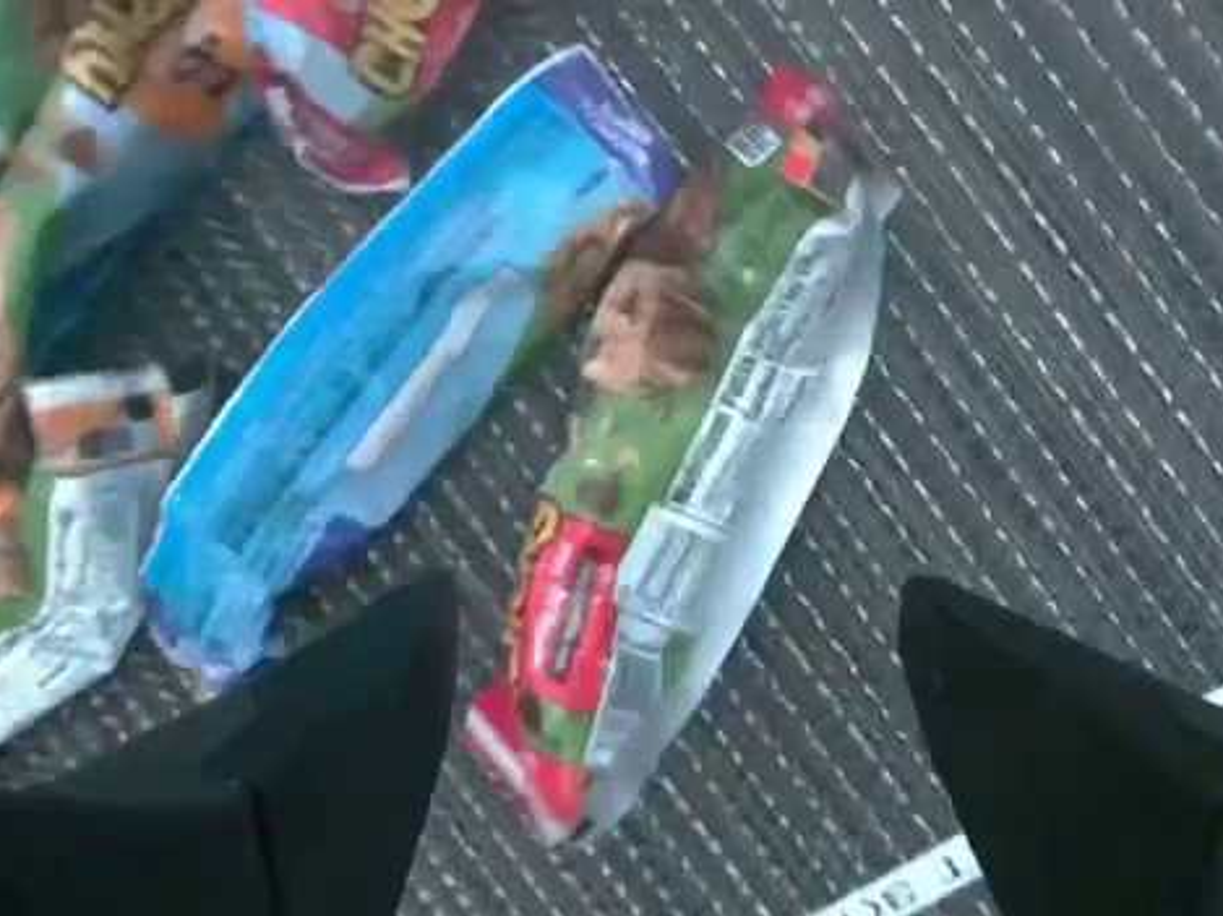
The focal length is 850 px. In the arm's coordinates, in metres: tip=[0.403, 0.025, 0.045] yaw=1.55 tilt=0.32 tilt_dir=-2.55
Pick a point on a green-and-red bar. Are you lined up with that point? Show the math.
Green-and-red bar: at (681, 523)
Where the gripper would land: (712, 561)
Gap right in the picture ~ -0.005 m
Gap up in the picture ~ 0.007 m
Picture right, in the arm's axes = (cos(yaw), sin(yaw)) = (cos(1.55), sin(1.55)) = (0.021, 1.000)
Picture up, in the arm's axes = (-sin(yaw), cos(yaw)) = (-1.000, 0.021)
Move = gap right * picture right + gap up * picture up = -0.005 * (0.021, 1.000) + 0.007 * (-1.000, 0.021) = (-0.007, -0.005) m
Goal = tip + move = (0.403, 0.025) + (-0.007, -0.005) = (0.396, 0.020) m
Distance to move = sqrt((-0.007)**2 + (-0.005)**2) = 0.009 m
Lined up (within 0.02 m)? 0.009 < 0.02, so yes
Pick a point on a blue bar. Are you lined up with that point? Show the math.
Blue bar: at (397, 392)
Where the gripper would land: (712, 561)
Gap right in the picture ~ -0.054 m
Gap up in the picture ~ 0.027 m
Picture right, in the arm's axes = (cos(yaw), sin(yaw)) = (cos(1.55), sin(1.55)) = (0.021, 1.000)
Picture up, in the arm's axes = (-sin(yaw), cos(yaw)) = (-1.000, 0.021)
Move = gap right * picture right + gap up * picture up = -0.054 * (0.021, 1.000) + 0.027 * (-1.000, 0.021) = (-0.028, -0.053) m
Goal = tip + move = (0.403, 0.025) + (-0.028, -0.053) = (0.375, -0.028) m
Distance to move = sqrt((-0.028)**2 + (-0.053)**2) = 0.060 m
Lined up (within 0.02 m)? 0.060 >= 0.02, so no
